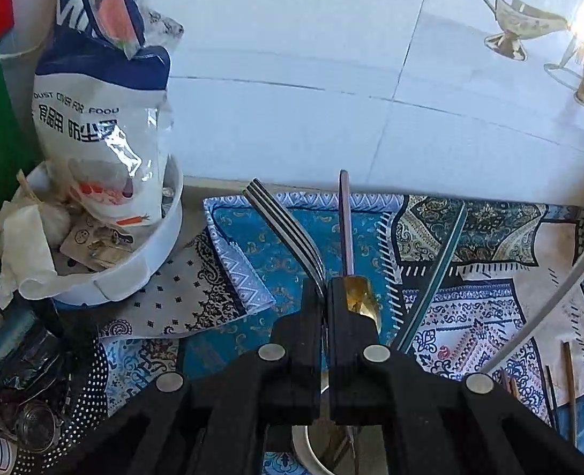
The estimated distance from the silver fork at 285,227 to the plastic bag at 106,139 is 15.9 centimeters.
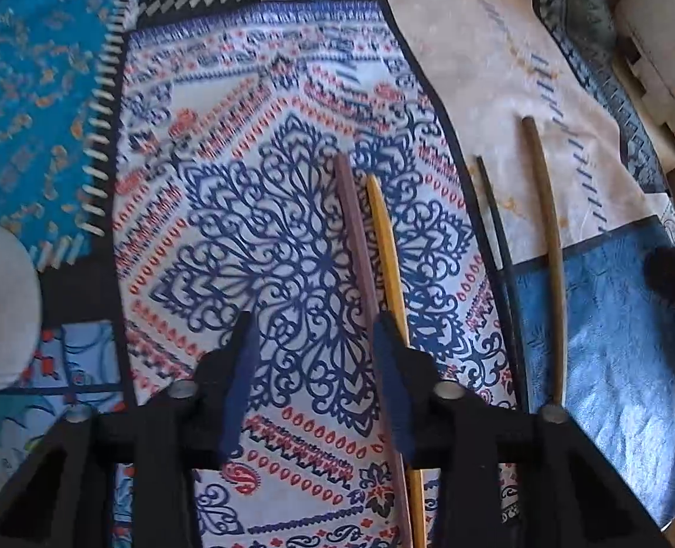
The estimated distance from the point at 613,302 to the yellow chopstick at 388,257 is 15.5 centimeters.
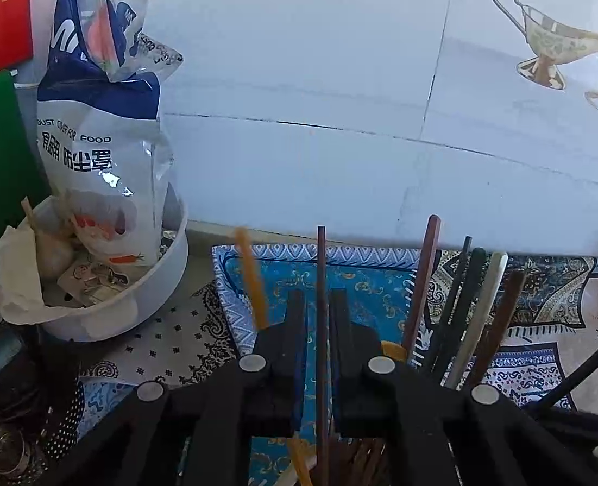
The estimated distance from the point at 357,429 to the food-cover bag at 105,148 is 21.1 centimeters.
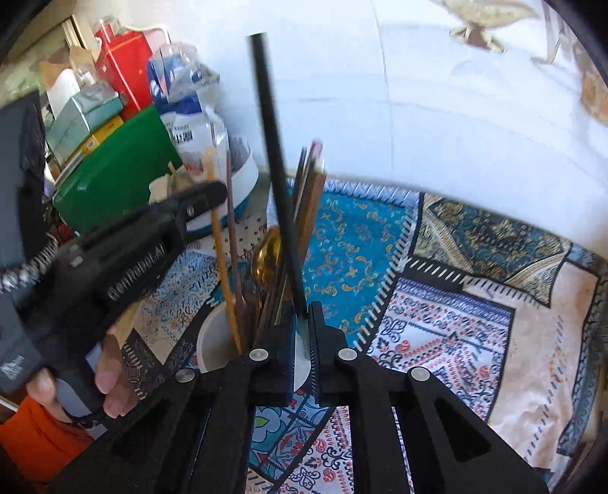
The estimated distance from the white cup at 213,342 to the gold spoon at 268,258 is 10.0 centimeters.
